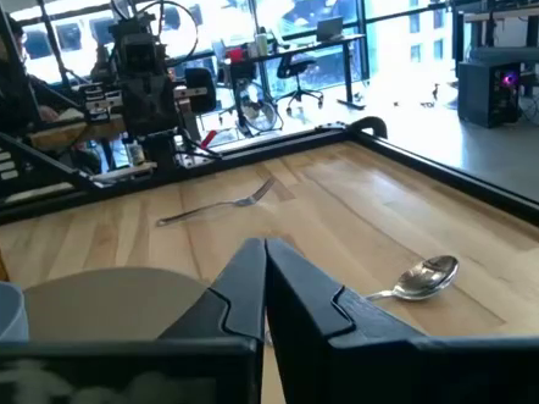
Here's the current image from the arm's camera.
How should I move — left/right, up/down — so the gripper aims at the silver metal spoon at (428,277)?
right 155 millimeters, down 131 millimeters
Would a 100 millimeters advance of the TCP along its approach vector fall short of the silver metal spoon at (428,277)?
yes
